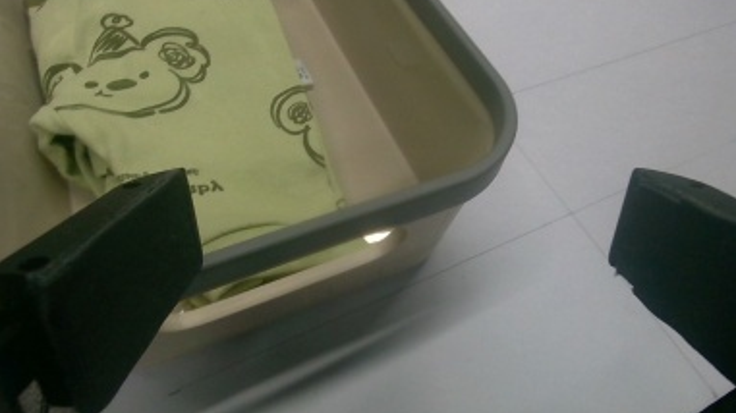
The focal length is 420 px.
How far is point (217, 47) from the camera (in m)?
0.226
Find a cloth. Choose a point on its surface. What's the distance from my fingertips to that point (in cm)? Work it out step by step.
Where the fingertips would meet: at (395, 203), depth ≈ 10.8 cm
Cloth: at (172, 87), depth ≈ 21.0 cm
Ahead = object depth - fingertip depth = 21.0 - 10.8 = 10.2 cm
Right of the fingertips ≈ -10.7 cm
Down from the fingertips ≈ -6.3 cm
Distance = sqrt(ahead^2 + right^2 + down^2) = sqrt(10.2^2 + (-10.7)^2 + (-6.3)^2) = 16.1 cm
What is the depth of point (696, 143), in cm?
27.2
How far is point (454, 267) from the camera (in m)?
0.214
